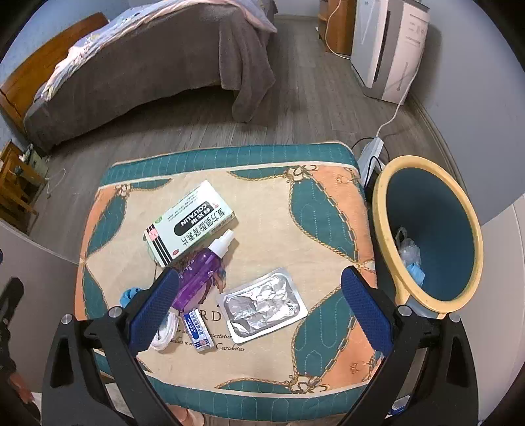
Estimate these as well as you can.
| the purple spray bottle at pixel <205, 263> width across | 3 cm |
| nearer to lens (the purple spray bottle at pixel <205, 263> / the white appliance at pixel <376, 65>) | The purple spray bottle |
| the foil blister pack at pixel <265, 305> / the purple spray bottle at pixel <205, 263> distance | 9 cm |
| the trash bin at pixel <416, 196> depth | 31 cm |
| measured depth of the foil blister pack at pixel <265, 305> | 23 cm |
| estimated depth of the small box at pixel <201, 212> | 27 cm |
